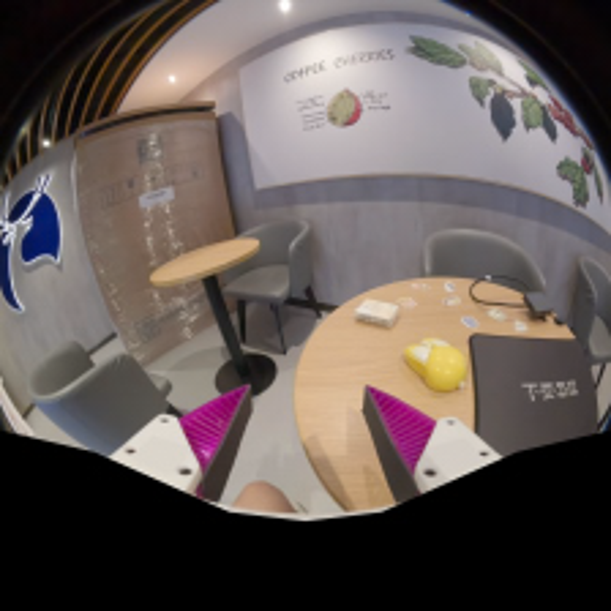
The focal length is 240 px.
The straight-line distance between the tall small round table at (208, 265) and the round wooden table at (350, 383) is 2.5 feet.
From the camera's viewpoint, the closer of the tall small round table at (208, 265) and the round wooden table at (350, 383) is the round wooden table.
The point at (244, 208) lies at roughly 6.1 feet from the camera.
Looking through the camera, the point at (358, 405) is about 0.8 feet away.
